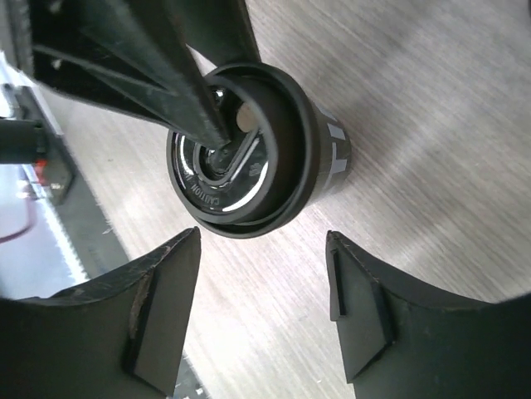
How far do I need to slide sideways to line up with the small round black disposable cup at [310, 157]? That's 0.8 inches right.
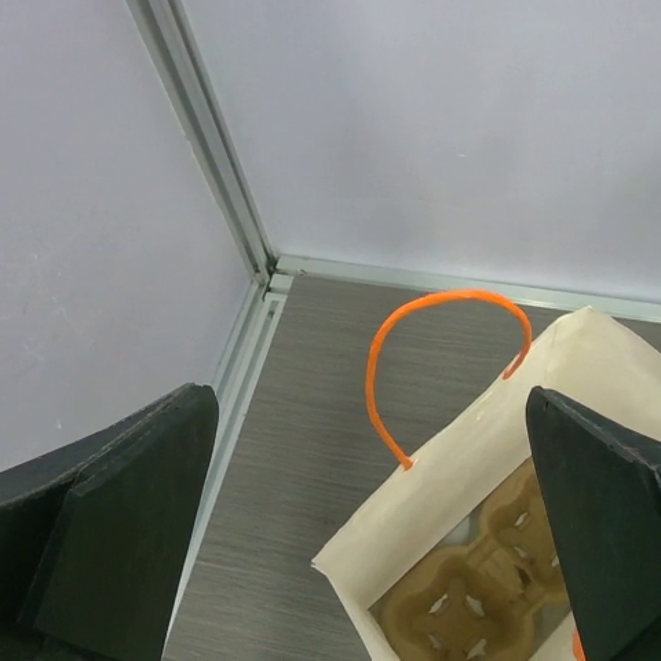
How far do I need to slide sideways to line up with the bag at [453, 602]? That's 2.5 inches right.
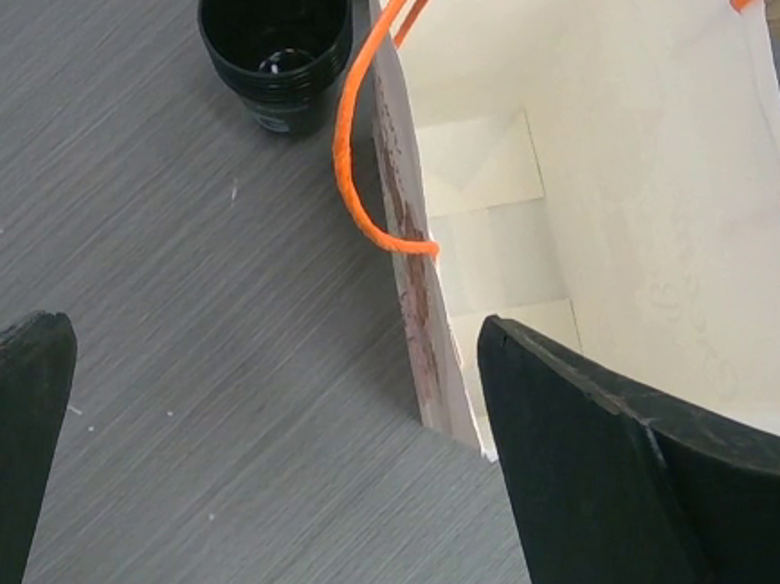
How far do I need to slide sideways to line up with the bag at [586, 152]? That's 6.7 inches right.
